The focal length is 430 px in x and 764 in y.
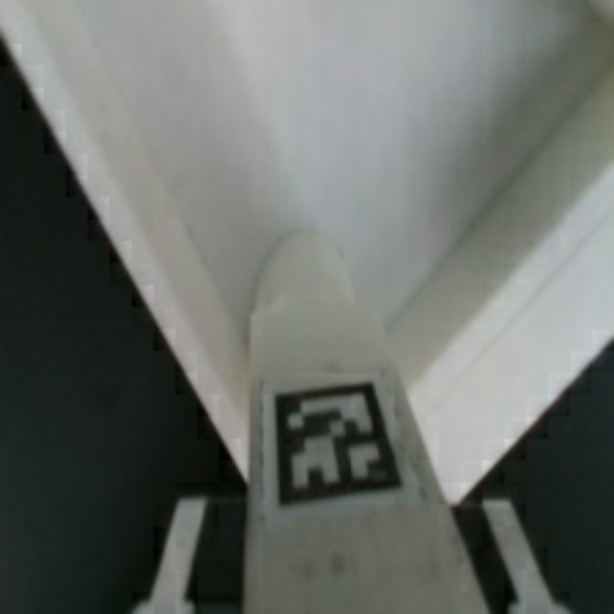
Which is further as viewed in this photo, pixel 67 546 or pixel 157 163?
pixel 67 546

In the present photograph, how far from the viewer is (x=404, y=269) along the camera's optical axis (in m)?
0.14

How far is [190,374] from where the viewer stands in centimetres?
11.8

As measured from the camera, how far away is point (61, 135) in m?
0.10

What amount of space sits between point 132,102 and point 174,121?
0.01 metres

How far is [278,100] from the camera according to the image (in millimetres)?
130

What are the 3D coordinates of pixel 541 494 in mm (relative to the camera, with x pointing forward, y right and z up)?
(168, 89, -42)

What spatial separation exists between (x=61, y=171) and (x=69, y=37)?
2.8cm

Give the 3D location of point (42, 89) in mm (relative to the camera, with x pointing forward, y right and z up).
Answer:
(101, -63, 28)

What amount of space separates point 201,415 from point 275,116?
0.07 metres

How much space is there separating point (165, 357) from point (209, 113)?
0.163ft

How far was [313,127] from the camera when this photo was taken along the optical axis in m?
0.13

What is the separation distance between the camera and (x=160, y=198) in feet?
0.42

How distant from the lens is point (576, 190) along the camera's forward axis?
0.12 metres

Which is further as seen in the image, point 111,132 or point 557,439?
point 557,439

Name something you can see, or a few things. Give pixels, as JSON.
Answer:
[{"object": "leg", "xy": [341, 412]}]

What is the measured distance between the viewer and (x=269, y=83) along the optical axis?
12.8 cm

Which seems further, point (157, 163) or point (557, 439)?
point (557, 439)
